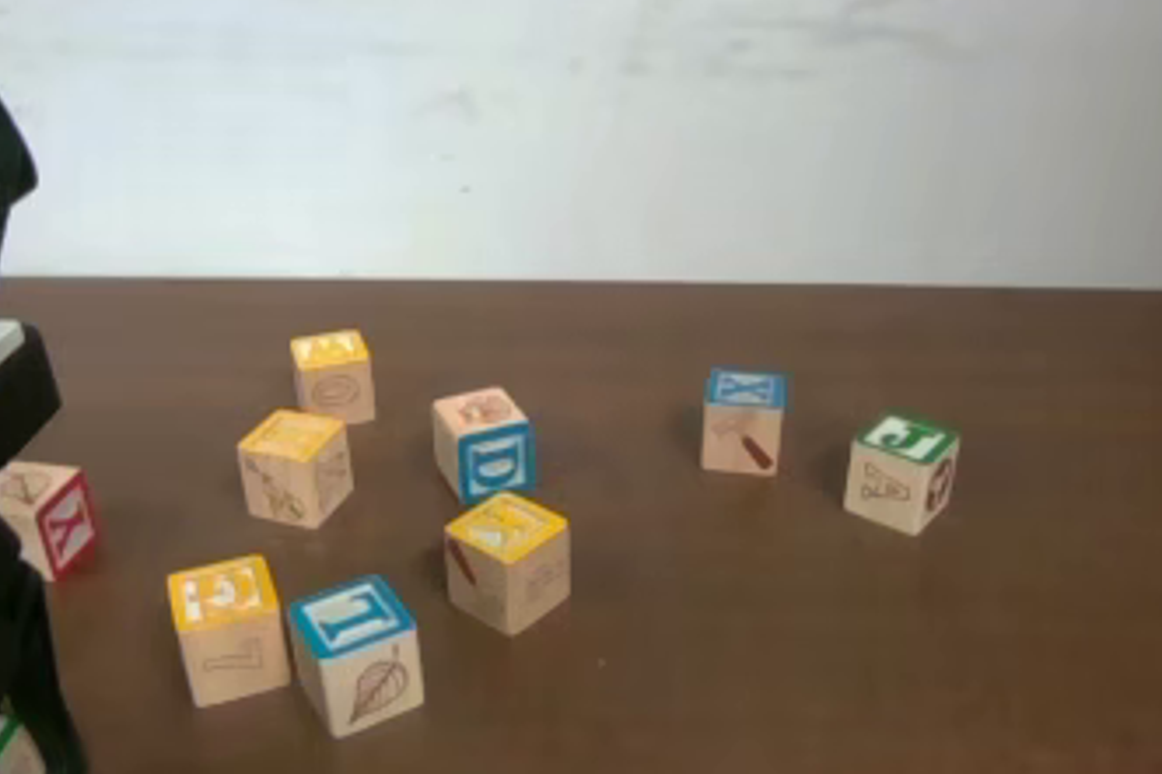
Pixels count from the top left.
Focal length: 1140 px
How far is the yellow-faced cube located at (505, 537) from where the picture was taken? 36.9 cm
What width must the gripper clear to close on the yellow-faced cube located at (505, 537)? 3.9 cm
